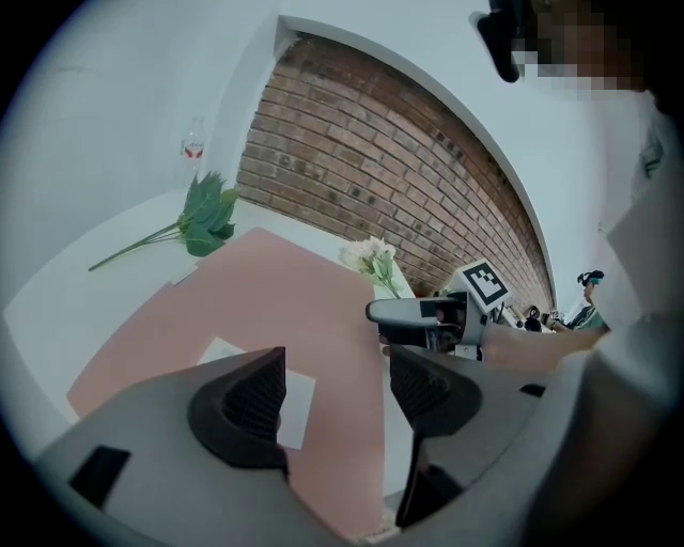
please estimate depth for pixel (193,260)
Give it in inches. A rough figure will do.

About 8 in.

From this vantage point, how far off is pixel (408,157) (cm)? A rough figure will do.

About 58 cm.

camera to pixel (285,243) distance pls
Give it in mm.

About 270 mm.

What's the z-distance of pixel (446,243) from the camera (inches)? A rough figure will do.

About 33 in.

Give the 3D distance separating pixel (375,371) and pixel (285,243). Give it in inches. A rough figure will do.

About 9 in.

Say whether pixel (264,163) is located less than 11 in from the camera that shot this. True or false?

False.

